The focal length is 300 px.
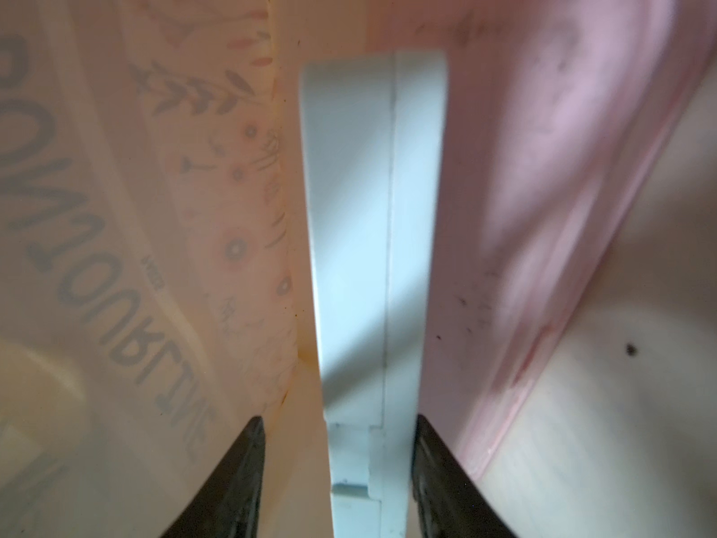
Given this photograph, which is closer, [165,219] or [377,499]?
[377,499]

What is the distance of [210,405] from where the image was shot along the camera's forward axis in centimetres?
18.5

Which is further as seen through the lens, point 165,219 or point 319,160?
point 165,219

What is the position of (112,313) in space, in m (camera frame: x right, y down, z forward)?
(-0.115, 0.019, 0.130)

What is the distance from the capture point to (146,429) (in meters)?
0.141

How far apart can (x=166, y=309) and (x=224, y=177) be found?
0.247 ft

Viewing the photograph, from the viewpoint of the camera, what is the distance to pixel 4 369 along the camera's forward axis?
10.1 cm

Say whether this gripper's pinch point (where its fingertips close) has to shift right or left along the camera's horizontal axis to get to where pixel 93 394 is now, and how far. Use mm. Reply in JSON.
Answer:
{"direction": "left", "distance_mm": 108}

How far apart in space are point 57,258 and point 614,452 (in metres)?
0.204

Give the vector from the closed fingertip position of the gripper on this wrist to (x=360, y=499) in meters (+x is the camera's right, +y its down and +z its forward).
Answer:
(0.008, 0.020, 0.003)

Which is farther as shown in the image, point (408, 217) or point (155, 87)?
point (155, 87)

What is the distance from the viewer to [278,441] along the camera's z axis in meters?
0.240

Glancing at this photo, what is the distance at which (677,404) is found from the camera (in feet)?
0.271

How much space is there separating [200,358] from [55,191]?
0.357ft

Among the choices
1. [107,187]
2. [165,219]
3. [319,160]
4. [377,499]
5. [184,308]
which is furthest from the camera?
[184,308]

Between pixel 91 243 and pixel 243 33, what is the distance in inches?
4.84

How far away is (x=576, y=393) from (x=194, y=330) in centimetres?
18.2

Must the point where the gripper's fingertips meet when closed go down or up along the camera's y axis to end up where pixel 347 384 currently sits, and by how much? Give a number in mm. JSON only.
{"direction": "up", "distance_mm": 20}

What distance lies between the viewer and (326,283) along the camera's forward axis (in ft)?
0.234

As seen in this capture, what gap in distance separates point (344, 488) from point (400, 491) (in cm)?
1.7

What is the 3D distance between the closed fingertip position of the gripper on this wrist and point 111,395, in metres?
0.110

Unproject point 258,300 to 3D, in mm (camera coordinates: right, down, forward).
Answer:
(-74, 21, 216)

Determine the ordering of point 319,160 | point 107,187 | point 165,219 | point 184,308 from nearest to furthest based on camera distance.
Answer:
1. point 319,160
2. point 107,187
3. point 165,219
4. point 184,308

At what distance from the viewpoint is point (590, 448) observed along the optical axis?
0.348 ft

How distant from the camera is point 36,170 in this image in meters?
0.096

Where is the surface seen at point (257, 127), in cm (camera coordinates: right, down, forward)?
(-6.1, -8.0, 17.5)

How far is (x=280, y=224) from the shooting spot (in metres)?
0.213
